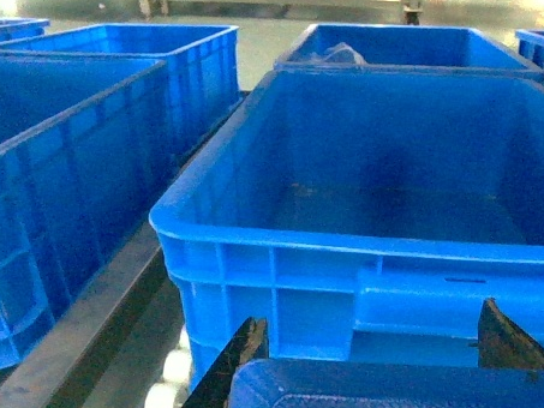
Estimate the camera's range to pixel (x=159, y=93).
25.8 in

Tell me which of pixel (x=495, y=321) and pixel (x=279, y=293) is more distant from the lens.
pixel (x=279, y=293)

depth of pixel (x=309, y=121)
24.5 in

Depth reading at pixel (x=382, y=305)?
8.6 in

